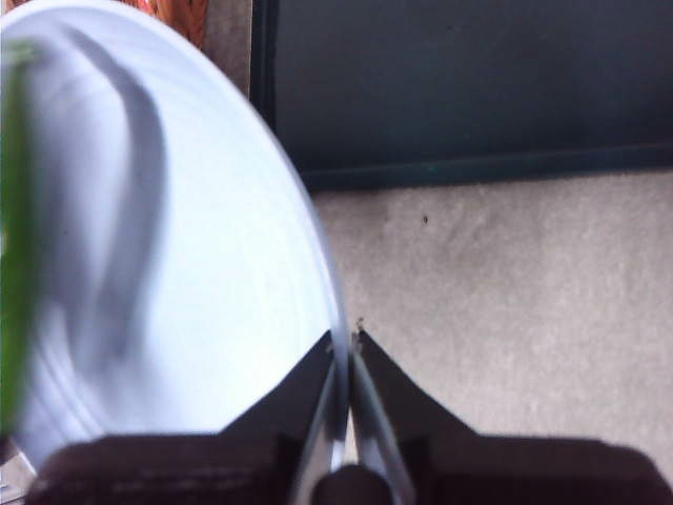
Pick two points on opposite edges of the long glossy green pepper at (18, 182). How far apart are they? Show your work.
Physical span ~ 13.8 cm
Endpoints: (18, 45), (18, 405)
Span in pixels = 405 - 45 = 360 px
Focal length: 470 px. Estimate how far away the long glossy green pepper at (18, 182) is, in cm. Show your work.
Depth = focal length * physical span / span in pixels = 470 * 13.8 / 360 = 18.0 cm
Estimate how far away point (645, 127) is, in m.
0.205
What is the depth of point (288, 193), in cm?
12.5
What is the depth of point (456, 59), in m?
0.249
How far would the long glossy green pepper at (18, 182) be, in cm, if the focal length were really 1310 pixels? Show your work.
Depth = focal length * physical span / span in pixels = 1310 * 13.8 / 360 = 50.2 cm
